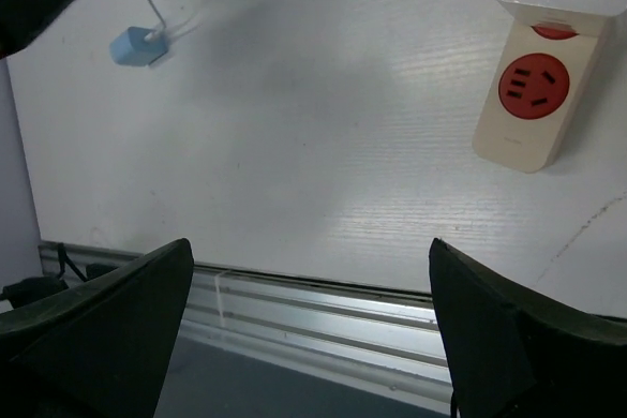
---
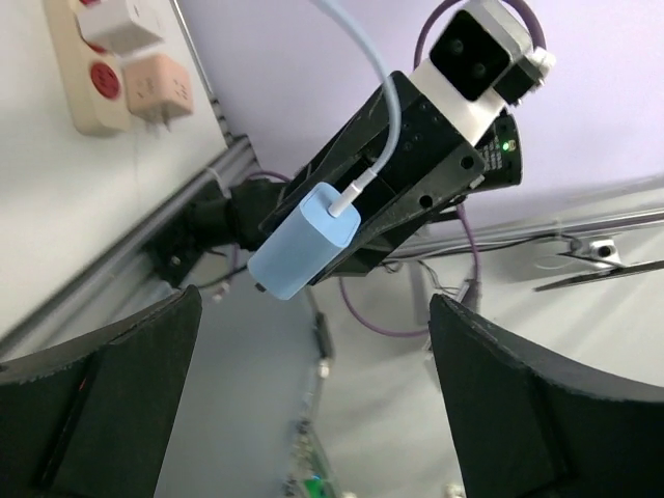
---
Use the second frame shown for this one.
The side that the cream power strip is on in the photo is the left.
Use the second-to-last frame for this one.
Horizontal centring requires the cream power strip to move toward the left.
